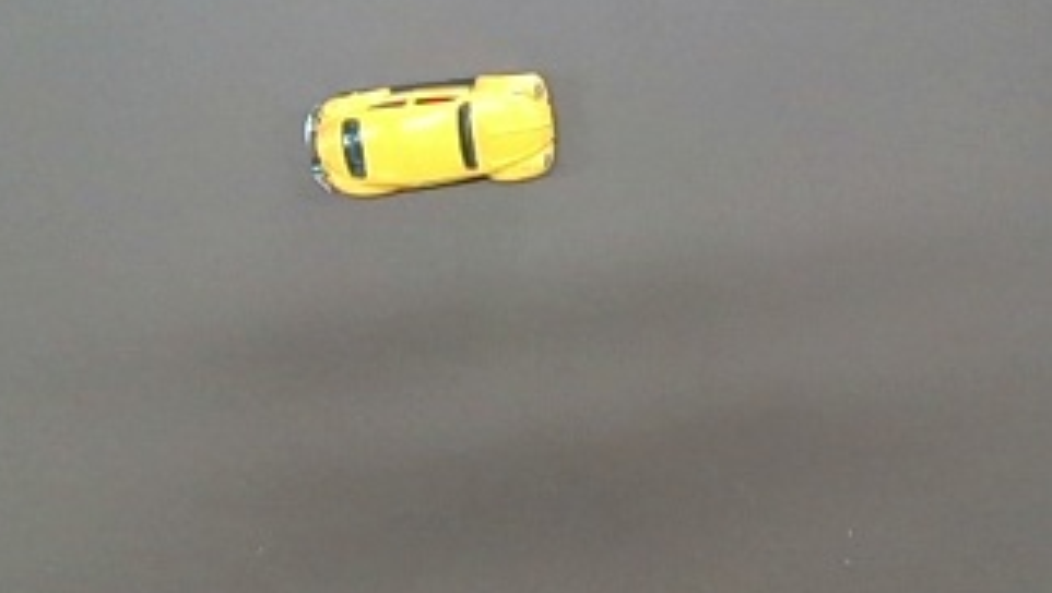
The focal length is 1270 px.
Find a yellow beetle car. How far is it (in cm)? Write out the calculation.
Pixel: (463, 129)
Edges: (310, 147), (551, 124)
Size in pixels = √((551 - 310)² + (147 - 124)²) = 242 px
Actual size ≈ 10.7 cm
Depth = focal length × actual size / size in pixels = 1270 × 10.7 / 242 = 56.2 cm
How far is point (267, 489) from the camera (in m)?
0.616
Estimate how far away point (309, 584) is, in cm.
62.8
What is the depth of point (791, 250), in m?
0.601
